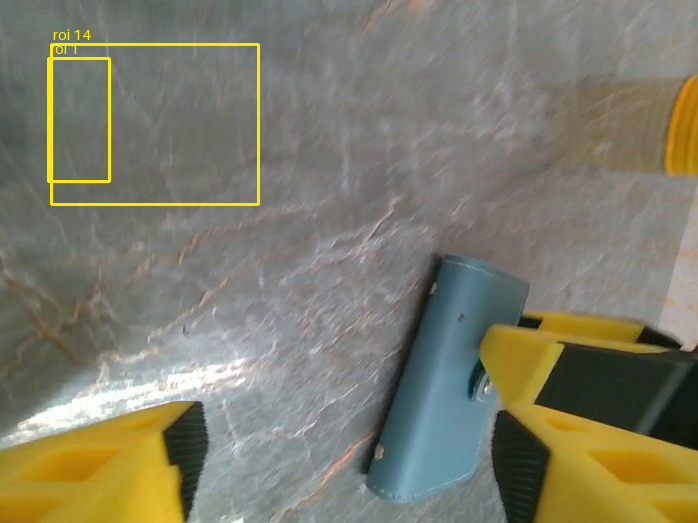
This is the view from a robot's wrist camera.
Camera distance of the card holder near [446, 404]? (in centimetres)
18.6 cm
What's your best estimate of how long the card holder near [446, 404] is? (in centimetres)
10.9 cm
